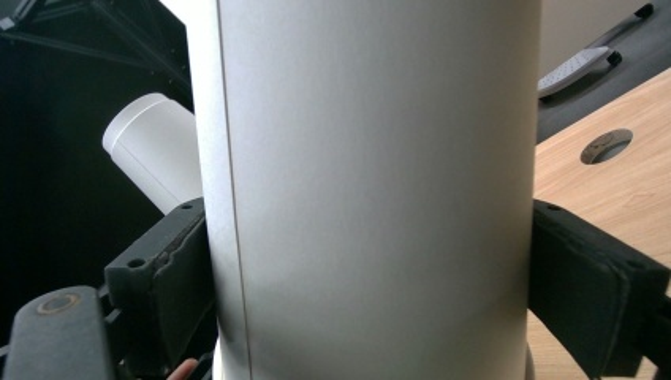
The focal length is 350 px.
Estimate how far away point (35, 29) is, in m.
1.568
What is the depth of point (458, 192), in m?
0.061
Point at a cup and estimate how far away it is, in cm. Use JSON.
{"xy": [372, 182], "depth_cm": 5.9}
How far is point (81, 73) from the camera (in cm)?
165.4
